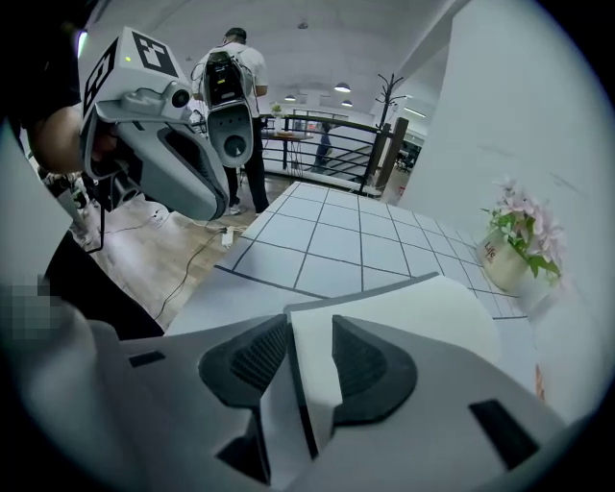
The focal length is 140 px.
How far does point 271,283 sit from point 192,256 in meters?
1.331

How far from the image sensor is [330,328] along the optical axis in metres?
0.113

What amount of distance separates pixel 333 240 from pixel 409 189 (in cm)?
116.3

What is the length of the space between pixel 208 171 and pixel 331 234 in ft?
0.536

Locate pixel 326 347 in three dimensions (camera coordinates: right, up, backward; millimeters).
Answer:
(14, -83, -102)

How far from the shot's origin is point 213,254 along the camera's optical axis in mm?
1099

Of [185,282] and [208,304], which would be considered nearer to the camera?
[208,304]

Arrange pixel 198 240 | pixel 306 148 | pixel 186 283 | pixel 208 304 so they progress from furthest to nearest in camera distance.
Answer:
pixel 306 148, pixel 198 240, pixel 186 283, pixel 208 304

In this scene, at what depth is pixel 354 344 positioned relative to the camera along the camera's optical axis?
0.075m

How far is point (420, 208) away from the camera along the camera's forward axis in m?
0.770

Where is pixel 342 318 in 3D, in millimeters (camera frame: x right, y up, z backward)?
(26, -57, -102)

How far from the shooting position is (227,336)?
0.212 feet

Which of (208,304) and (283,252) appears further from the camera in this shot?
(283,252)

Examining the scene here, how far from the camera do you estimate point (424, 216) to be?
0.967ft

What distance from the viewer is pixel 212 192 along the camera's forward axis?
92 mm

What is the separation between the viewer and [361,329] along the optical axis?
0.083 m

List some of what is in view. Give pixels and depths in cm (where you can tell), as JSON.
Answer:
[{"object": "railing", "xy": [332, 143], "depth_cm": 204.8}, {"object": "person", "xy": [255, 65]}]

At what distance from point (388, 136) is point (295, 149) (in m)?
1.466
